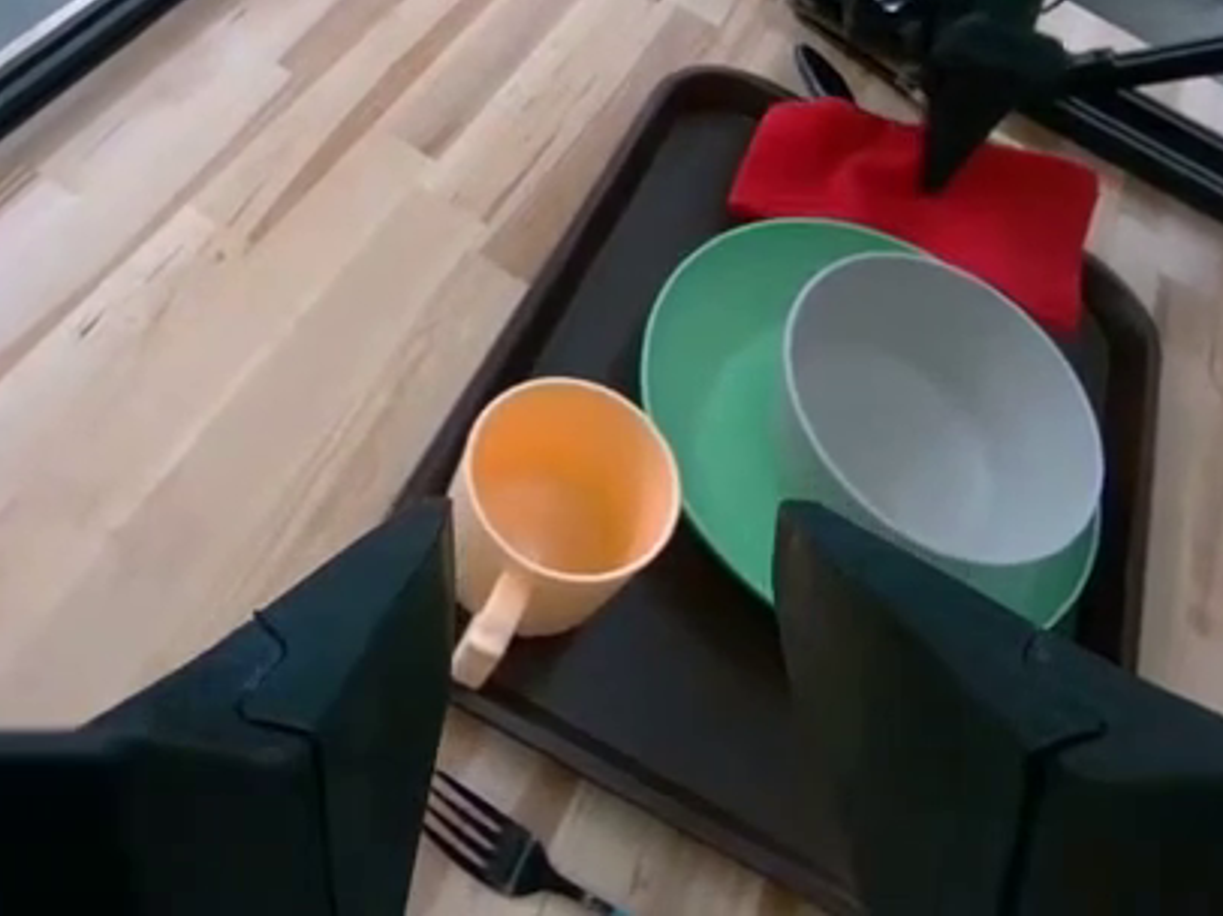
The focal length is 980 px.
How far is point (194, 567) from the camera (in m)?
0.414
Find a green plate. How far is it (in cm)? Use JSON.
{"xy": [709, 354], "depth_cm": 52.0}
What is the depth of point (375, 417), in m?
0.472
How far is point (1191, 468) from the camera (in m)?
0.592
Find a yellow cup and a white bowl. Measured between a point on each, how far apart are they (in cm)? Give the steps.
Yellow cup: at (570, 477), depth ≈ 42.3 cm
White bowl: at (944, 438), depth ≈ 51.0 cm
Offset across the image ≈ 19.9 cm
Depth offset = 51.0 - 42.3 = 8.7 cm
Total distance = sqrt(offset across the image^2 + depth offset^2) = sqrt(19.9^2 + 8.7^2) = 21.7 cm
